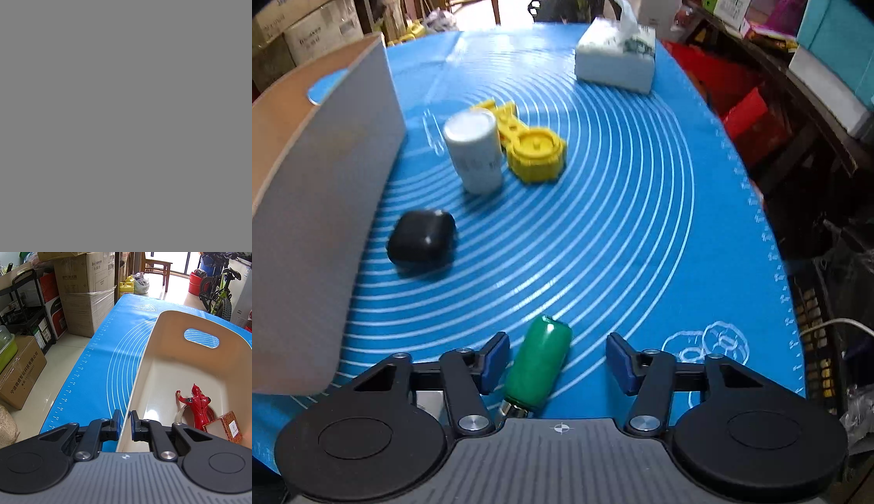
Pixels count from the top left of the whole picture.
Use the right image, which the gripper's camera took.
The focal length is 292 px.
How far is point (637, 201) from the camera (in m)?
0.213
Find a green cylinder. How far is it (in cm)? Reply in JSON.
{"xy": [539, 367], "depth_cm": 13.6}
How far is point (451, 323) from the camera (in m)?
0.170
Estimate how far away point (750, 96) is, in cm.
53.7
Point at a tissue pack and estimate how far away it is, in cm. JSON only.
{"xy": [615, 56], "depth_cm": 24.0}
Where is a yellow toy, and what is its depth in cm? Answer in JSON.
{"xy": [532, 149], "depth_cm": 20.4}
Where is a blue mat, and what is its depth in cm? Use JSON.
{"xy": [641, 217], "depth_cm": 20.7}
